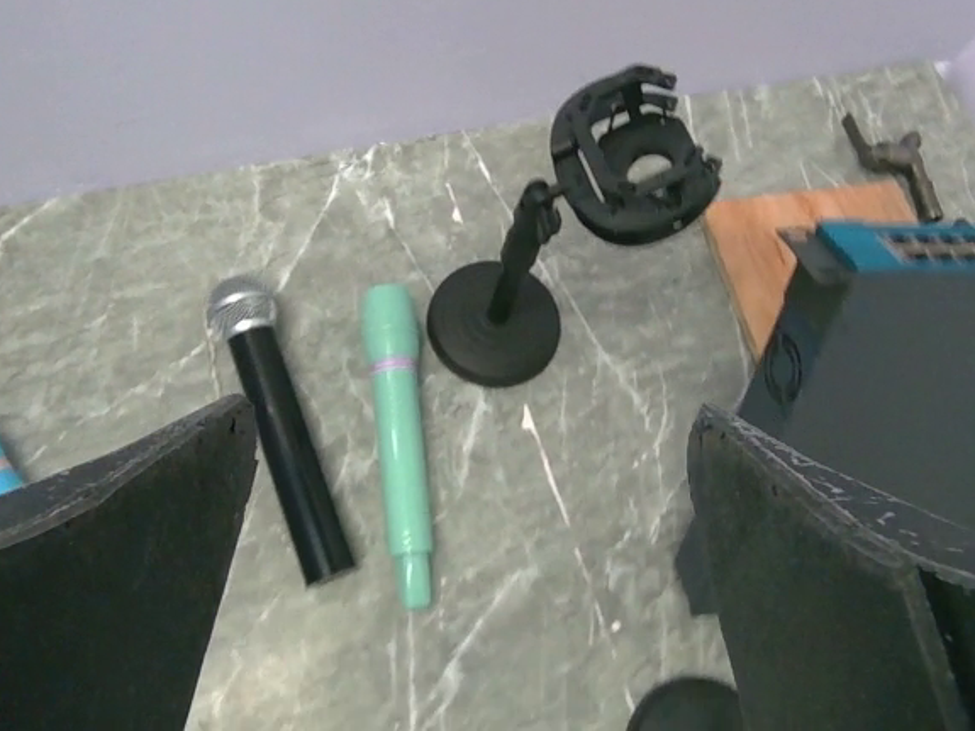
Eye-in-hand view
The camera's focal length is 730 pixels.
- Do the jaws appear to the right of the mint-green microphone @ (395, 426)?
= yes
- In the camera image, which side of the black silver-headed microphone @ (285, 443) is the gripper on: left or right?
= right
